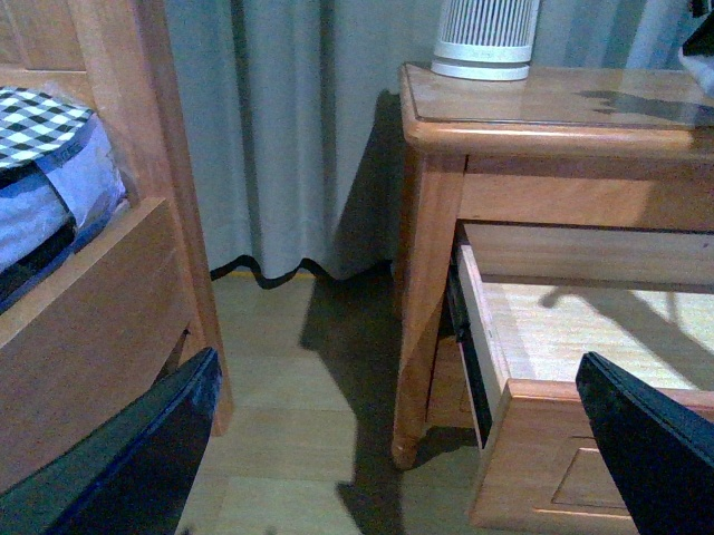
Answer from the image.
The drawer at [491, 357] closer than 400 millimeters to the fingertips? yes
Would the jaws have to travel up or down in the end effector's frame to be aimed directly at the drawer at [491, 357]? down
